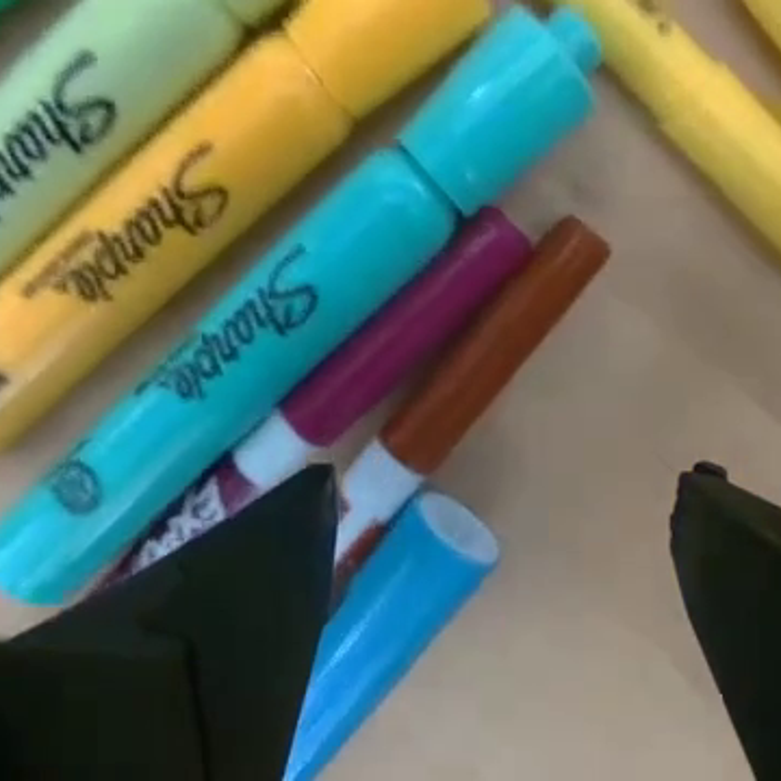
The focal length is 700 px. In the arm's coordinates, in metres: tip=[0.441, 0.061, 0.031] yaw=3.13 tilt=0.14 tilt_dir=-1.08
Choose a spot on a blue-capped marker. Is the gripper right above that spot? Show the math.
Blue-capped marker: at (510, 105)
Where the gripper would land: (515, 465)
Error right in the image: about -0.002 m
Error up in the image: about 0.060 m
Image right, in the arm's axes = (cos(yaw), sin(yaw)) = (cos(3.13), sin(3.13)) = (-1.000, 0.012)
Image up, in the arm's axes = (-sin(yaw), cos(yaw)) = (-0.012, -1.000)
Move = error right * image right + error up * image up = -0.002 * (-1.000, 0.012) + 0.060 * (-0.012, -1.000) = (0.001, -0.060) m
New position = tip + move = (0.441, 0.061) + (0.001, -0.060) = (0.442, 0.001) m
Length of the move = sqrt(0.001^2 + (-0.060)^2) = 0.060 m
Lined up (within 0.02 m)? 0.060 >= 0.02, so no
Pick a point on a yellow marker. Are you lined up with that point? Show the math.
Yellow marker: at (263, 126)
Where the gripper would land: (515, 465)
Error right in the image: about -0.037 m
Error up in the image: about 0.057 m
Image right, in the arm's axes = (cos(yaw), sin(yaw)) = (cos(3.13), sin(3.13)) = (-1.000, 0.012)
Image up, in the arm's axes = (-sin(yaw), cos(yaw)) = (-0.012, -1.000)
Move = error right * image right + error up * image up = -0.037 * (-1.000, 0.012) + 0.057 * (-0.012, -1.000) = (0.036, -0.057) m
New position = tip + move = (0.441, 0.061) + (0.036, -0.057) = (0.477, 0.004) m
Length of the move = sqrt(0.036^2 + (-0.057)^2) = 0.067 m
Lined up (within 0.02 m)? 0.067 >= 0.02, so no
